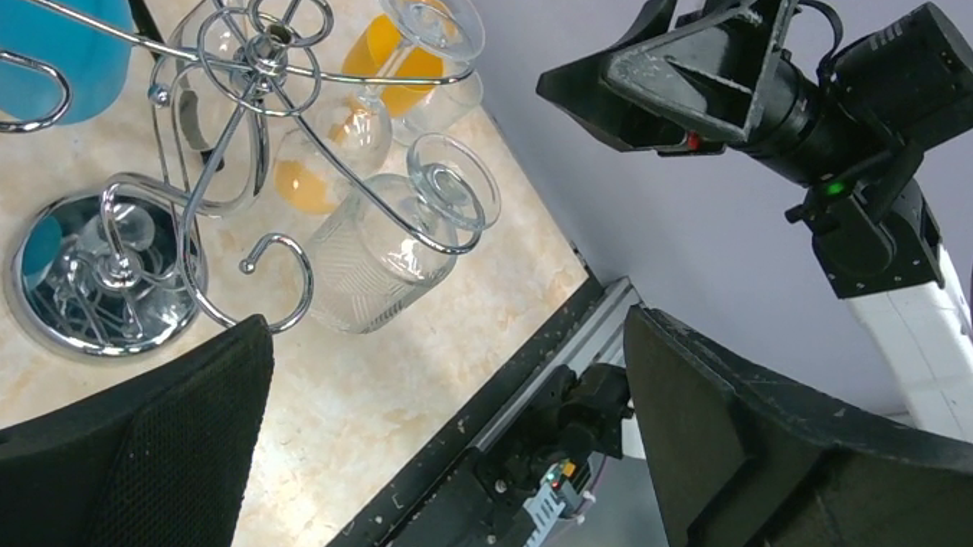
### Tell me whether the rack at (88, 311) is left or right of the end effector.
Looks like left.

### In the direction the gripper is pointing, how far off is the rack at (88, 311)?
Close to 184 millimetres.

